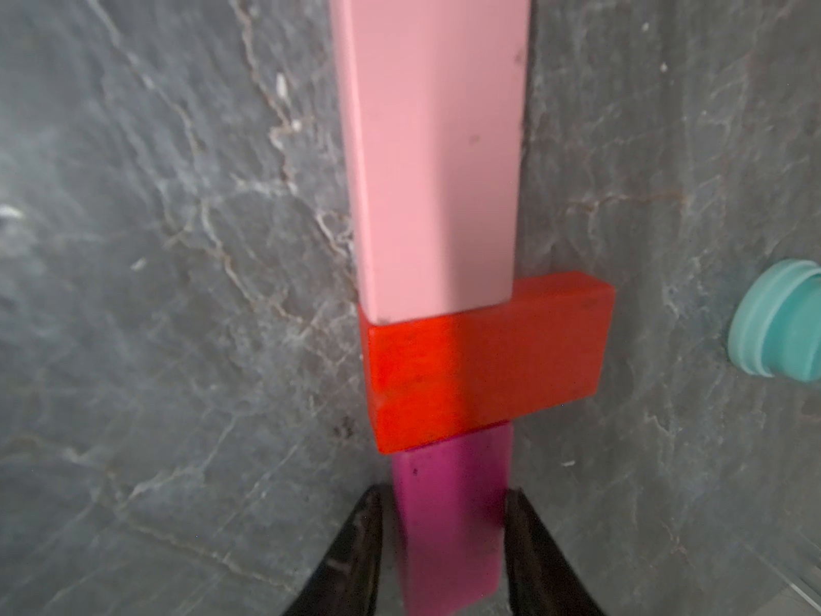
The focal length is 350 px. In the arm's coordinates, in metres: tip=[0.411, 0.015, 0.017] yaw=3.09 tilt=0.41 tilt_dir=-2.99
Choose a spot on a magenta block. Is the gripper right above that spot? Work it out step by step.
Magenta block: at (453, 533)
Where the gripper would land: (450, 506)
Gap right in the picture ~ -0.002 m
Gap up in the picture ~ 0.001 m
Picture right, in the arm's axes = (cos(yaw), sin(yaw)) = (cos(3.09), sin(3.09)) = (-0.999, 0.052)
Picture up, in the arm's axes = (-sin(yaw), cos(yaw)) = (-0.052, -0.999)
Move = gap right * picture right + gap up * picture up = -0.002 * (-0.999, 0.052) + 0.001 * (-0.052, -0.999) = (0.002, -0.001) m
New position = tip + move = (0.411, 0.015) + (0.002, -0.001) = (0.413, 0.014) m
Distance to move = sqrt(0.002**2 + (-0.001)**2) = 0.002 m
Lined up (within 0.02 m)? 0.002 < 0.02, so yes
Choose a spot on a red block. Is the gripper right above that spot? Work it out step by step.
Red block: at (485, 368)
Where the gripper would land: (450, 506)
Gap right in the picture ~ 0.005 m
Gap up in the picture ~ 0.044 m
Picture right, in the arm's axes = (cos(yaw), sin(yaw)) = (cos(3.09), sin(3.09)) = (-0.999, 0.052)
Picture up, in the arm's axes = (-sin(yaw), cos(yaw)) = (-0.052, -0.999)
Move = gap right * picture right + gap up * picture up = 0.005 * (-0.999, 0.052) + 0.044 * (-0.052, -0.999) = (-0.007, -0.044) m
New position = tip + move = (0.411, 0.015) + (-0.007, -0.044) = (0.404, -0.029) m
Distance to move = sqrt((-0.007)**2 + (-0.044)**2) = 0.045 m
Lined up (within 0.02 m)? 0.045 >= 0.02, so no
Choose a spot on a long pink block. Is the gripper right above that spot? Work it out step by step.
Long pink block: at (436, 159)
Where the gripper would land: (450, 506)
Gap right in the picture ~ -0.005 m
Gap up in the picture ~ 0.083 m
Picture right, in the arm's axes = (cos(yaw), sin(yaw)) = (cos(3.09), sin(3.09)) = (-0.999, 0.052)
Picture up, in the arm's axes = (-sin(yaw), cos(yaw)) = (-0.052, -0.999)
Move = gap right * picture right + gap up * picture up = -0.005 * (-0.999, 0.052) + 0.083 * (-0.052, -0.999) = (0.001, -0.083) m
New position = tip + move = (0.411, 0.015) + (0.001, -0.083) = (0.412, -0.068) m
Distance to move = sqrt(0.001**2 + (-0.083)**2) = 0.083 m
Lined up (within 0.02 m)? 0.083 >= 0.02, so no
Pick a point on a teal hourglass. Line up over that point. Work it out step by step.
Teal hourglass: at (794, 331)
Where the gripper would land: (450, 506)
Gap right in the picture ~ 0.122 m
Gap up in the picture ~ 0.033 m
Picture right, in the arm's axes = (cos(yaw), sin(yaw)) = (cos(3.09), sin(3.09)) = (-0.999, 0.052)
Picture up, in the arm's axes = (-sin(yaw), cos(yaw)) = (-0.052, -0.999)
Move = gap right * picture right + gap up * picture up = 0.122 * (-0.999, 0.052) + 0.033 * (-0.052, -0.999) = (-0.124, -0.027) m
New position = tip + move = (0.411, 0.015) + (-0.124, -0.027) = (0.287, -0.012) m
Distance to move = sqrt((-0.124)**2 + (-0.027)**2) = 0.127 m
Lined up before the move (within 0.02 m)? 0.127 >= 0.02, so no
